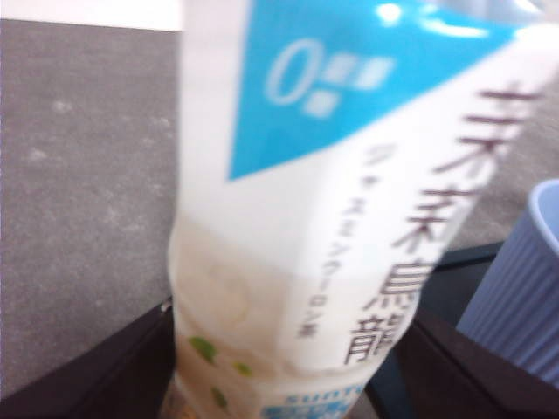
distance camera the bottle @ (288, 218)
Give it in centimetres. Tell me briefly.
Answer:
About 6.6 centimetres from the camera.
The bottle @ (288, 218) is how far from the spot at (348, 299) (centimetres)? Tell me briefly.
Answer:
2.2 centimetres
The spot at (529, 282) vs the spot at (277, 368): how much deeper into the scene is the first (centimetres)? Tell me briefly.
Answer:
3.8 centimetres more distance.
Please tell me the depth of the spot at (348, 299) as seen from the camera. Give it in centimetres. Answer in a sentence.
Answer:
It's roughly 7.6 centimetres from the lens.
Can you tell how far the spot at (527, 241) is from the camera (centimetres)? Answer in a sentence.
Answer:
I'd estimate 12.5 centimetres.
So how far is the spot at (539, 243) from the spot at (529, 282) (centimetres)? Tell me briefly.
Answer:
Best guess: 1.3 centimetres.
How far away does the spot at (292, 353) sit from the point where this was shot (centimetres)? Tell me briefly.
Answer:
Looks like 8.2 centimetres.
